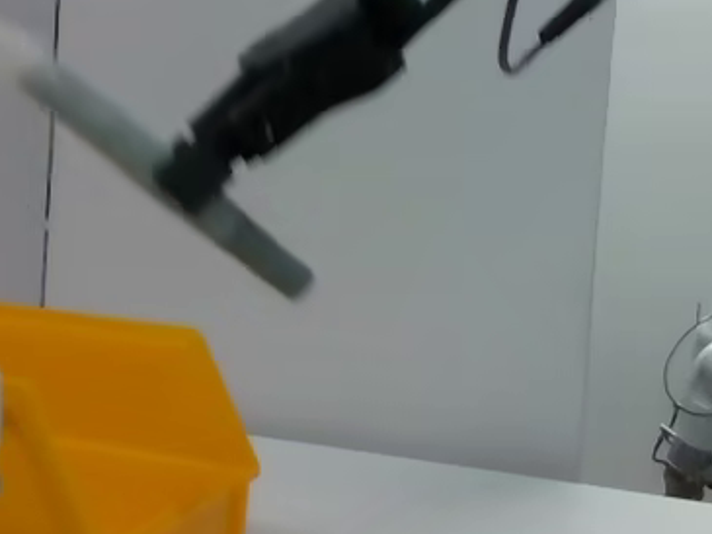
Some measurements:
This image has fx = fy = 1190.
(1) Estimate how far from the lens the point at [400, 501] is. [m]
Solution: 0.719 m
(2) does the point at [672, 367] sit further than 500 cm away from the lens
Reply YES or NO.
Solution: NO
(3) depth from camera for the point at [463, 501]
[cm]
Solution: 72.7 cm
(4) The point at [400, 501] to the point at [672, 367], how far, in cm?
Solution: 144.1 cm
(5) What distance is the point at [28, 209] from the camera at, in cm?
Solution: 85.8 cm
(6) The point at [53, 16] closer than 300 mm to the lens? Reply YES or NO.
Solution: NO
